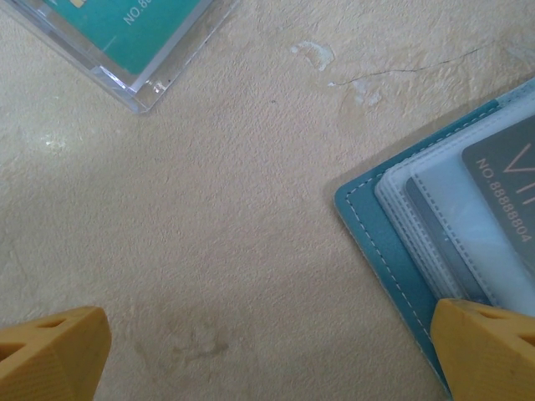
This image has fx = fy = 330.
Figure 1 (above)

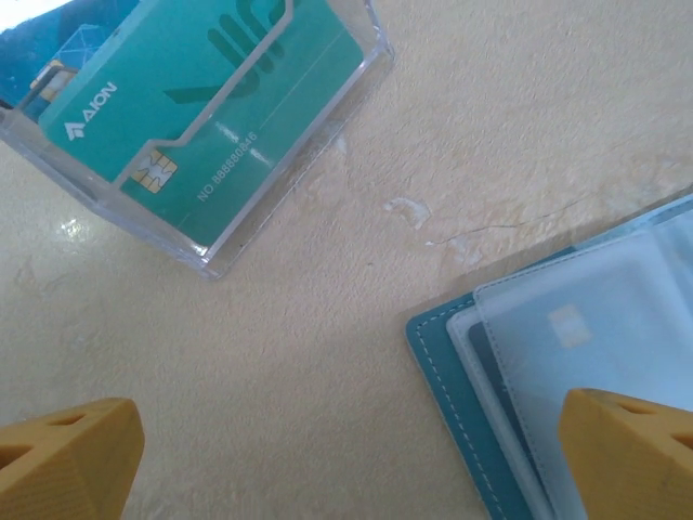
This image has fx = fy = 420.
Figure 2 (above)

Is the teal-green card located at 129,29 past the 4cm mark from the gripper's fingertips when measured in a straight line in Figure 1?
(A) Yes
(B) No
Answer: A
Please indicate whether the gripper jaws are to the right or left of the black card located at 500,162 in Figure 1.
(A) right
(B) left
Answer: B
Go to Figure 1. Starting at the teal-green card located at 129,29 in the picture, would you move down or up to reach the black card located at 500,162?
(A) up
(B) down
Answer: B
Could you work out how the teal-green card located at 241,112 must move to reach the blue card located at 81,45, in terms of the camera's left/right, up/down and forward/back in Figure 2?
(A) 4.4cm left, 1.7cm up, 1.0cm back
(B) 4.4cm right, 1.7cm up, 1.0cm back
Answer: A
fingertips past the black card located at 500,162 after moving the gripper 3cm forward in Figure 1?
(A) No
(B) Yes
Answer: B
